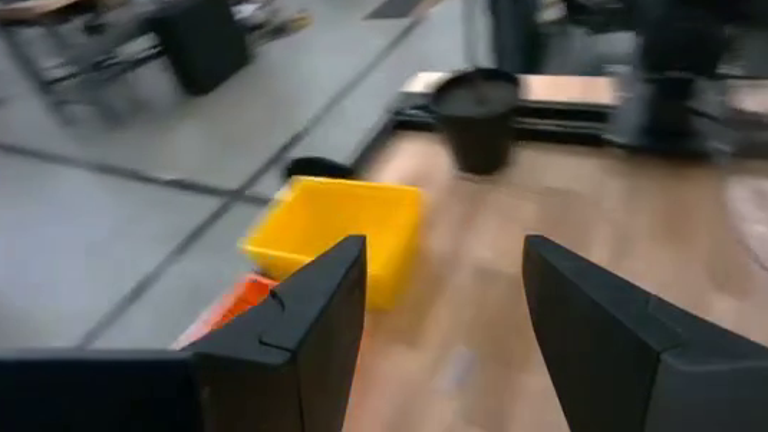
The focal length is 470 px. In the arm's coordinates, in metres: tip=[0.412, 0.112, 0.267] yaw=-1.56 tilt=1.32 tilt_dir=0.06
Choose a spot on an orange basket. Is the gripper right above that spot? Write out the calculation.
Orange basket: at (249, 287)
Going straight down, the gripper lands: below the picture
Gap right in the picture ~ -0.208 m
Gap up in the picture ~ 0.221 m
Picture right, in the arm's axes = (cos(yaw), sin(yaw)) = (cos(-1.56), sin(-1.56)) = (0.011, -1.000)
Picture up, in the arm's axes = (-sin(yaw), cos(yaw)) = (1.000, 0.011)
Move = gap right * picture right + gap up * picture up = -0.208 * (0.011, -1.000) + 0.221 * (1.000, 0.011) = (0.219, 0.210) m
Target = tip + move = (0.412, 0.112) + (0.219, 0.210) = (0.631, 0.322) m
Length of the move = sqrt(0.219**2 + 0.210**2) = 0.303 m
Lined up (within 0.02 m)? 0.303 >= 0.02, so no
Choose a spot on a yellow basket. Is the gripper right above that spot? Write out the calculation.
Yellow basket: at (325, 210)
Going straight down, the gripper lands: below the picture
Gap right in the picture ~ -0.151 m
Gap up in the picture ~ 0.330 m
Picture right, in the arm's axes = (cos(yaw), sin(yaw)) = (cos(-1.56), sin(-1.56)) = (0.011, -1.000)
Picture up, in the arm's axes = (-sin(yaw), cos(yaw)) = (1.000, 0.011)
Move = gap right * picture right + gap up * picture up = -0.151 * (0.011, -1.000) + 0.330 * (1.000, 0.011) = (0.328, 0.155) m
Target = tip + move = (0.412, 0.112) + (0.328, 0.155) = (0.740, 0.267) m
Length of the move = sqrt(0.328**2 + 0.155**2) = 0.363 m
Lined up (within 0.02 m)? 0.363 >= 0.02, so no
